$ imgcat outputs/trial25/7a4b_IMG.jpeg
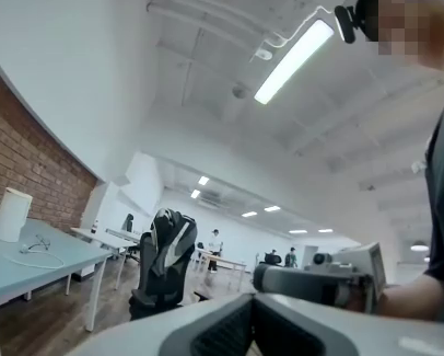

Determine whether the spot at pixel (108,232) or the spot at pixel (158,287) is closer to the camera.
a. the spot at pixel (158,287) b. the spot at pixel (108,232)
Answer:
a.
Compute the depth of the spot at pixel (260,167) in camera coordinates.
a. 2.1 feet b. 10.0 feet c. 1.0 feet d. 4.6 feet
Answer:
b.
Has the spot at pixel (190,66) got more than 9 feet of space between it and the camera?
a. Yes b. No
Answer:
b.
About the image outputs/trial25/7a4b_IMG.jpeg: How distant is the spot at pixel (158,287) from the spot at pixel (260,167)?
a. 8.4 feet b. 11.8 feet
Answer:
a.
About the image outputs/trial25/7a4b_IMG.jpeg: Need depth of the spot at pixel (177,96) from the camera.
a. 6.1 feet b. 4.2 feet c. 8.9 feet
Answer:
c.
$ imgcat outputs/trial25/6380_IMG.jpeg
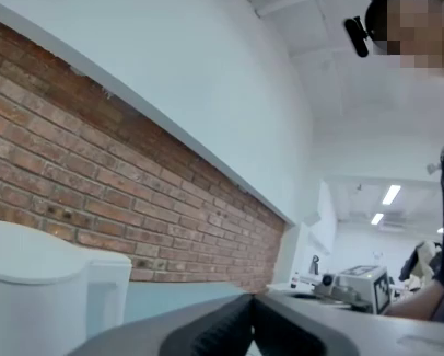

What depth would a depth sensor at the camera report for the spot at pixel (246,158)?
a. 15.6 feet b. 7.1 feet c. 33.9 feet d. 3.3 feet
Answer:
d.
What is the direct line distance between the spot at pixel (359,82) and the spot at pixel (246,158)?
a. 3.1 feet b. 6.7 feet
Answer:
b.
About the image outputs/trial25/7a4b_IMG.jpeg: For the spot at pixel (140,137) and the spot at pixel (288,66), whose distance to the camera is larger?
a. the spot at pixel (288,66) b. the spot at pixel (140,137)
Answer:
b.
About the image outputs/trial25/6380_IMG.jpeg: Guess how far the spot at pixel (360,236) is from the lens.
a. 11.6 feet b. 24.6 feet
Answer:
a.
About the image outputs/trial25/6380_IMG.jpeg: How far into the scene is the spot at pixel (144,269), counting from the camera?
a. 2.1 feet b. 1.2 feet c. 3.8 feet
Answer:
a.
